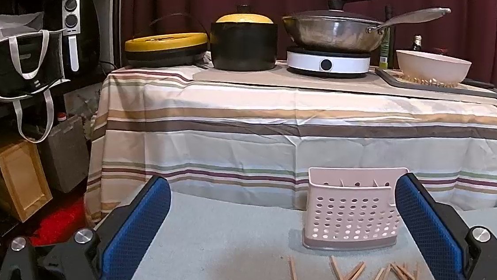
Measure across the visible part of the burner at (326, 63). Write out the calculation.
Actual size: about 23.5 cm
Edges: (287, 60), (369, 67)
Size in pixels = sqrt((369 - 287)^2 + (67 - 60)^2) = 82 px
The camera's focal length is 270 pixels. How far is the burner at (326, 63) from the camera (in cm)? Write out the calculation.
Distance = focal length * actual size / size in pixels = 270 * 23.5 / 82 = 77.4 cm
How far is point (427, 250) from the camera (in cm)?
8.0
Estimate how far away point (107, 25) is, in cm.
91.7
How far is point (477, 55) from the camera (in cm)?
90.8
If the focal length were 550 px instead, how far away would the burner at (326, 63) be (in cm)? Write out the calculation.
Distance = focal length * actual size / size in pixels = 550 * 23.5 / 82 = 157.6 cm
